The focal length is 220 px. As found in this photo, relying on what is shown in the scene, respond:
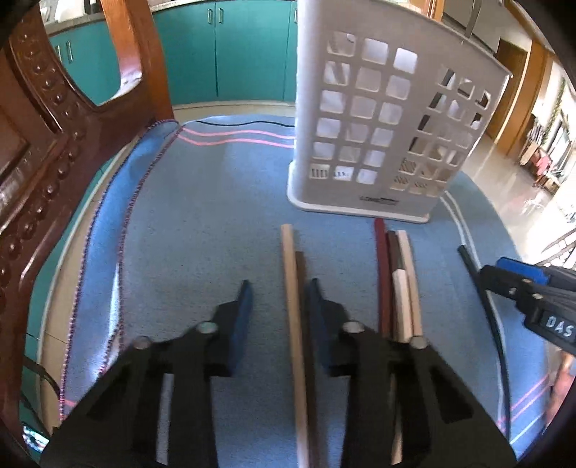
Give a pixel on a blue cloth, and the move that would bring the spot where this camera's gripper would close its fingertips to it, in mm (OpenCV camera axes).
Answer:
(216,216), offset (-44, -46, 24)

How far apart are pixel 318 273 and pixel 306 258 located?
0.043 ft

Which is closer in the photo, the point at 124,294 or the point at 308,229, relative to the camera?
the point at 124,294

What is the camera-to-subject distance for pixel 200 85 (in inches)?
42.78

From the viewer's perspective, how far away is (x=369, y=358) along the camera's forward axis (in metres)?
0.062

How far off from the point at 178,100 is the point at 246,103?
0.453 meters

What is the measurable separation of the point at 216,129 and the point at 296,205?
126 millimetres

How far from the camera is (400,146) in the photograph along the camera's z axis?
119mm

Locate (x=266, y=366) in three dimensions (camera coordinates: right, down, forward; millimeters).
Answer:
(-6, 71, 101)

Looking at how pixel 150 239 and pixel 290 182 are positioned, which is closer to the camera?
pixel 150 239

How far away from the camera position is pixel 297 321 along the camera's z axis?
11.7cm

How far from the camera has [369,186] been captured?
0.491 ft

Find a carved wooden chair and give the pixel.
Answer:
(39,119)

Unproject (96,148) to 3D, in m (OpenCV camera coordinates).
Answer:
(-0.105, -0.048, 0.089)

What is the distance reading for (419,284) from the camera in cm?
13.7

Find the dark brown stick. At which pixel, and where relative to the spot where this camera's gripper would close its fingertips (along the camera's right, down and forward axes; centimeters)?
[302, 274], offset (1.6, -0.8, 0.7)

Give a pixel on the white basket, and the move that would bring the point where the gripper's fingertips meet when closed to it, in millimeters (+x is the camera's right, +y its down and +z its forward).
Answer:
(360, 119), offset (47, -99, -23)

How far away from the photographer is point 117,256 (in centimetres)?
11.5

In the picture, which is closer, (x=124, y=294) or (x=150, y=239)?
(x=124, y=294)

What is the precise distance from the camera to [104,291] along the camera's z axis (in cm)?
10.3

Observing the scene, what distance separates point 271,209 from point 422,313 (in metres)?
0.136
